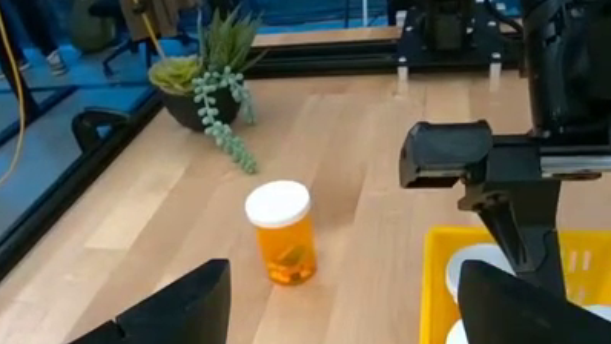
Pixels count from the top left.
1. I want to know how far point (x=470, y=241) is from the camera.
~308 mm
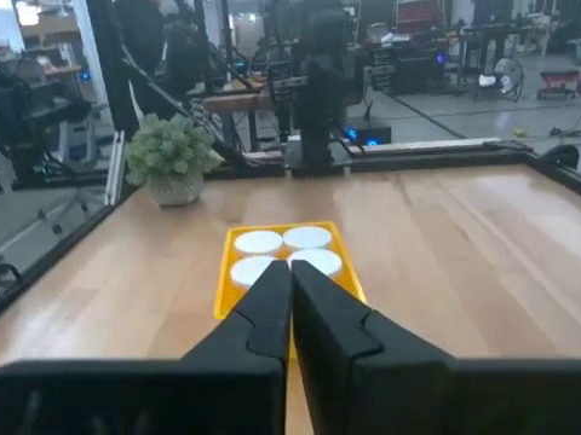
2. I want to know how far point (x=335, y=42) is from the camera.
~552 mm
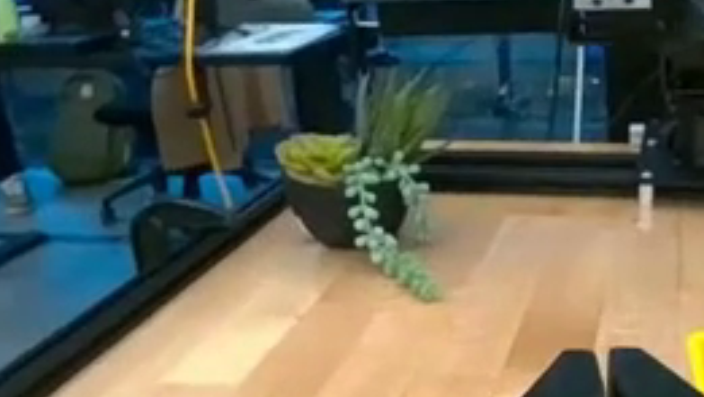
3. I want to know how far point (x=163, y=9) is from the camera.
~2628 mm
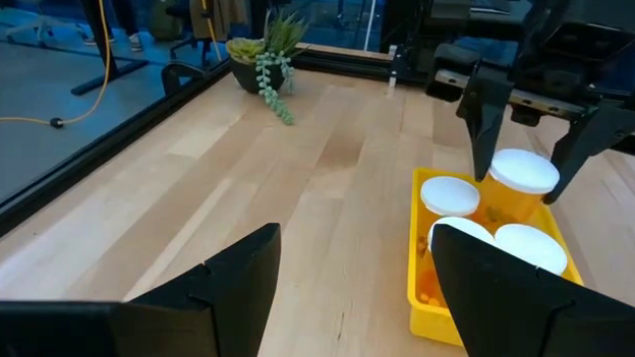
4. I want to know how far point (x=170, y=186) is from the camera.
~368 mm
